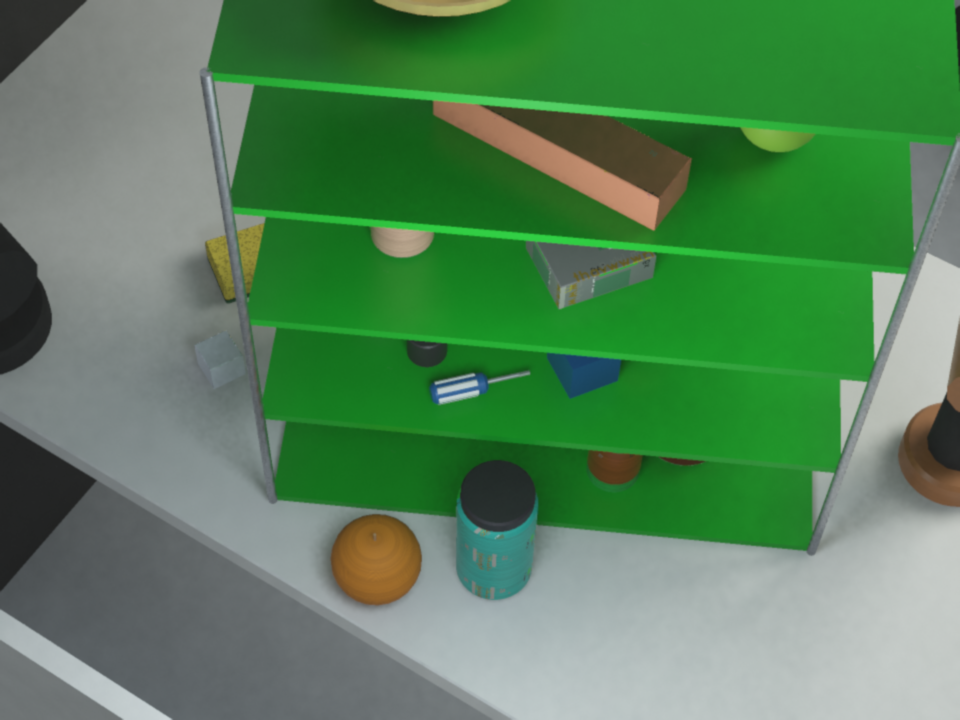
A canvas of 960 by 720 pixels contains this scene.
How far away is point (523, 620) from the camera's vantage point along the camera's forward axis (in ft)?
5.549

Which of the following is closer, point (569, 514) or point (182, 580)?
point (569, 514)

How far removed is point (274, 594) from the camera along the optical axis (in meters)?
2.622

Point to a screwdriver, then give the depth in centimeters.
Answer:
[464, 386], 162.1 centimeters

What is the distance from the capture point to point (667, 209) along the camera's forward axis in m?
1.374

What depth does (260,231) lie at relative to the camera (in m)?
1.894

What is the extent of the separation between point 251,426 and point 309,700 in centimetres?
83.9

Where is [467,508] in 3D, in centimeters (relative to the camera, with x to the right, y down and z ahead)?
(-1.1, 12.8, 158.9)

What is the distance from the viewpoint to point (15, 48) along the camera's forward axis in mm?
2030

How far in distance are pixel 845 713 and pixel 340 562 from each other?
0.472 meters

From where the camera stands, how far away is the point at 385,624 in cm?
168.7

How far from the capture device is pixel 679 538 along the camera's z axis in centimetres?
174.0

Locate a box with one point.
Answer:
[583, 154]

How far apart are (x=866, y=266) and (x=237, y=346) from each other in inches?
28.50

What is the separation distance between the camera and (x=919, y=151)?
121.76 inches

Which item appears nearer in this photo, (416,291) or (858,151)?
(858,151)

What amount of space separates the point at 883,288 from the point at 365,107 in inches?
27.70

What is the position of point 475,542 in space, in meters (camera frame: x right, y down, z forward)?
(-0.004, 0.160, 1.612)

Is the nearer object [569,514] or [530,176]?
[530,176]
